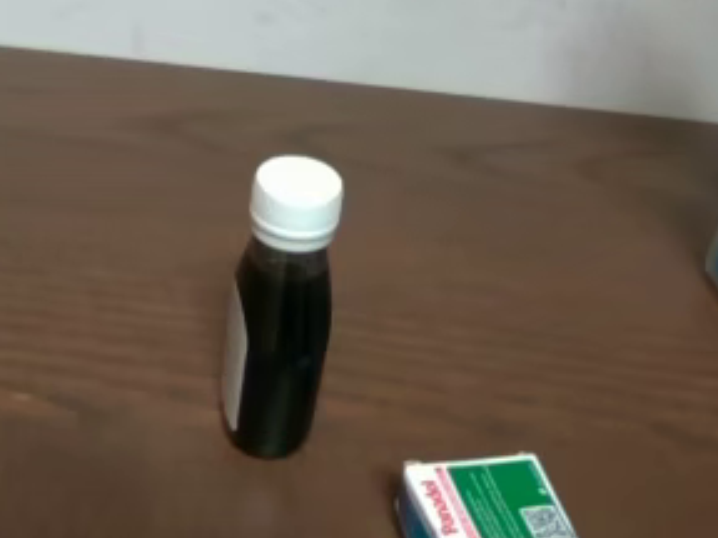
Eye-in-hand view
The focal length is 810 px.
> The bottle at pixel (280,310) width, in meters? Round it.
0.04 m.
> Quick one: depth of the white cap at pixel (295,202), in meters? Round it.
0.26 m.
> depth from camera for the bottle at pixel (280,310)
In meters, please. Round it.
0.28 m.
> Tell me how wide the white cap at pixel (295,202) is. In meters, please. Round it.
0.03 m.
